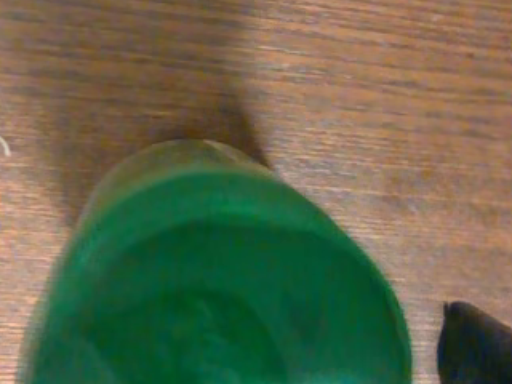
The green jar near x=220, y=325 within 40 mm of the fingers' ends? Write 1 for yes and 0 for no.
1
